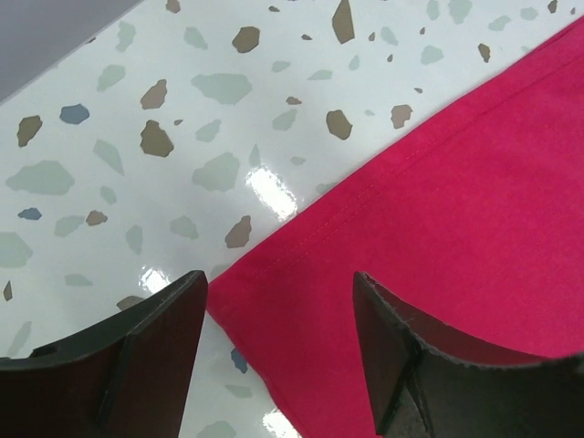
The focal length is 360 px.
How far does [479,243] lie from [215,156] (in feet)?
0.531

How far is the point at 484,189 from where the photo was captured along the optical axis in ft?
0.695

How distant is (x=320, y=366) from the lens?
193 mm

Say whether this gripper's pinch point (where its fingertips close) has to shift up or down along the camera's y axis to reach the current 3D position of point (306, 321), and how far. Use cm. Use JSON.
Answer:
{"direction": "down", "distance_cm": 3.0}

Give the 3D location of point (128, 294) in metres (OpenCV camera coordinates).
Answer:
(-0.092, 0.039, 0.192)

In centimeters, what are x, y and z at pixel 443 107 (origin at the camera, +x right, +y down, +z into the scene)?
(9.0, -7.1, 21.8)

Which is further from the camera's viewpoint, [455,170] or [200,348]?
[455,170]

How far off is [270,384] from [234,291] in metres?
0.054

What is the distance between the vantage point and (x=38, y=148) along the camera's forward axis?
0.196 metres

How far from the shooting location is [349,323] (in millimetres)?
197

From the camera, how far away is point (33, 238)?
191 millimetres

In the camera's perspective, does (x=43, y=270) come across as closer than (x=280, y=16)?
Yes

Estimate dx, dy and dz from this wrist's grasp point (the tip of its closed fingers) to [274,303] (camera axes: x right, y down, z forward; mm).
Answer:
(-5, 20, 47)

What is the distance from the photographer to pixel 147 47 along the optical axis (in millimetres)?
207

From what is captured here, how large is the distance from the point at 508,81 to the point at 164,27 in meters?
0.214

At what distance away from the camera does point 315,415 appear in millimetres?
190

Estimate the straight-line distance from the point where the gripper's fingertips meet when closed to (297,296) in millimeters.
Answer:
52

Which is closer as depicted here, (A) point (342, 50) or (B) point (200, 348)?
(B) point (200, 348)

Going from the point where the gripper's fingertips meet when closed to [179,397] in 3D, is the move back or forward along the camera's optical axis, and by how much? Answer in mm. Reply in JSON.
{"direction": "back", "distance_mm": 35}

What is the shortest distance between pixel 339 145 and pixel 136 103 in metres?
0.120

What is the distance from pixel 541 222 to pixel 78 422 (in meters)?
0.242

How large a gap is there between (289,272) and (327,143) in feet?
0.255

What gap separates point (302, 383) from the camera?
191 mm

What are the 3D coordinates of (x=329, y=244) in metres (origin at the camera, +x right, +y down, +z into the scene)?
(0.018, 0.012, 0.201)

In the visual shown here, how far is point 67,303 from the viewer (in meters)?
0.189
